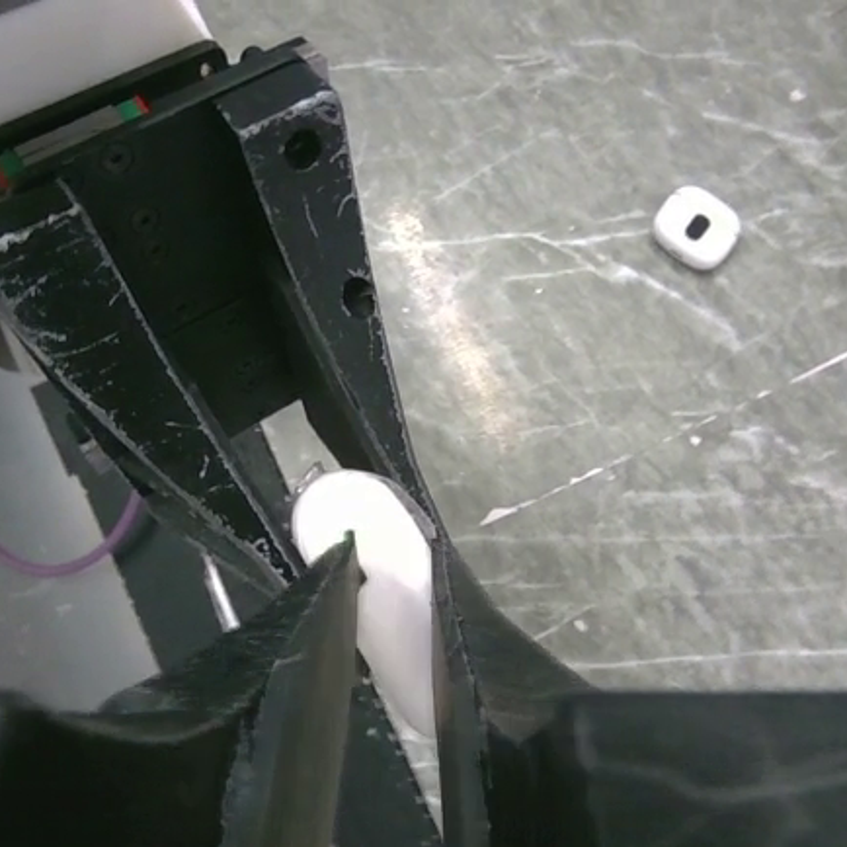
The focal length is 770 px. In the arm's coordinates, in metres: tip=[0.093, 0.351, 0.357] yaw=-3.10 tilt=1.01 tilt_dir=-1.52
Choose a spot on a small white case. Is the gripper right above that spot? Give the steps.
Small white case: pixel (695, 225)
Spot straight below the gripper: (417, 566)
Offset right in the image ≈ 0.180 m
Offset up in the image ≈ 0.221 m
Image right, in the arm's axes = (cos(yaw), sin(yaw)) = (cos(-3.10), sin(-3.10)) = (-0.999, -0.042)
Image up, in the arm's axes = (-sin(yaw), cos(yaw)) = (0.042, -0.999)
Move = offset right × image right + offset up × image up = 0.180 × (-0.999, -0.042) + 0.221 × (0.042, -0.999) = (-0.171, -0.228) m
Target = tip + move = (0.093, 0.351) + (-0.171, -0.228) = (-0.078, 0.123) m
Distance to move = √((-0.171)² + (-0.228)²) = 0.285 m
Lined up (within 0.02 m)? 0.285 ≥ 0.02, so no
